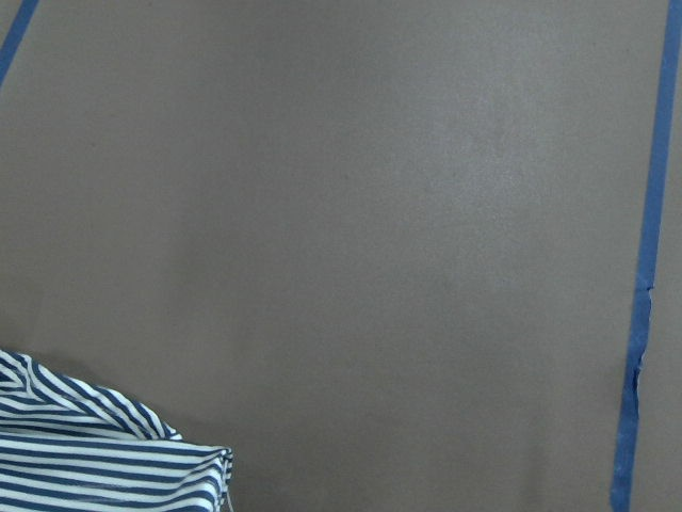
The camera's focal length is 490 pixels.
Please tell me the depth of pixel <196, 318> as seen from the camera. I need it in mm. About 271 mm.
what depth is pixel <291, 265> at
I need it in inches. About 10.9 in.
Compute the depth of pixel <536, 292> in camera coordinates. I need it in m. About 0.273 m.
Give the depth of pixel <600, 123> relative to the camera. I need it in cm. About 29.6 cm.
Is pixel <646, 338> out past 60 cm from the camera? Nope.
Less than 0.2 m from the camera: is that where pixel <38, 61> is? Nope.
